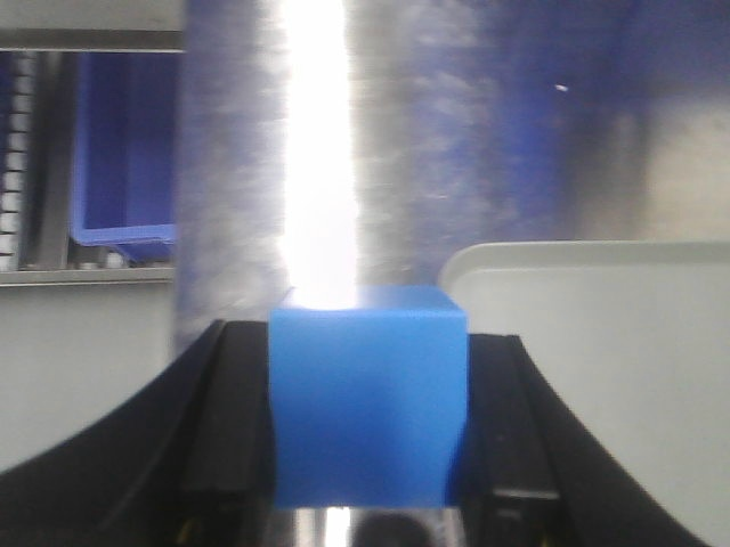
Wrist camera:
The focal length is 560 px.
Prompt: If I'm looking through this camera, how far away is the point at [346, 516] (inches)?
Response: 11 in

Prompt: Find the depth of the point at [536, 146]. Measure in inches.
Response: 15 in

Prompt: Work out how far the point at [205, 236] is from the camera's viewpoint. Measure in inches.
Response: 13 in

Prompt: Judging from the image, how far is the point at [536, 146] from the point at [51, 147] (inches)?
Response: 37 in

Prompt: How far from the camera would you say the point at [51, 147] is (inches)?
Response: 41 in

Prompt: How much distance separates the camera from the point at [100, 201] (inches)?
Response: 33 in

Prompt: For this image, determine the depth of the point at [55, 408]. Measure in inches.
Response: 40 in

